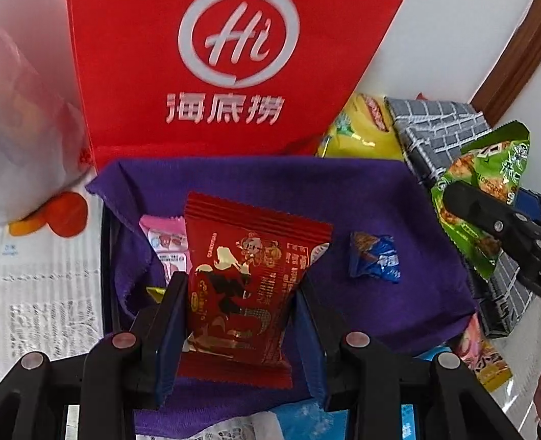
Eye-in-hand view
Find the distance between the purple cloth seen at column 424, row 255 and the camera. Use centimetres. A rough figure will do. Answer: Roughly 32 cm from the viewpoint.
What's the camera depth reading for the red packet seen at column 245, row 296 (centimetres)? A rough figure will do. Answer: The depth is 10 cm.
Please report the distance between the lens and the spot at column 225, row 375. Use centimetres. A rough figure will do. Answer: I'd estimate 11 cm.
Compare the depth of the spot at column 425, row 126 and the spot at column 253, row 124; which is closer to the camera? Answer: the spot at column 253, row 124
At what distance from the camera does the spot at column 272, row 176 appear (centimetres)? A rough figure will do. Answer: About 30 cm.
Work out which of the spot at column 454, row 286 and the spot at column 20, row 284 is closer to the camera. Answer: The spot at column 20, row 284 is closer.
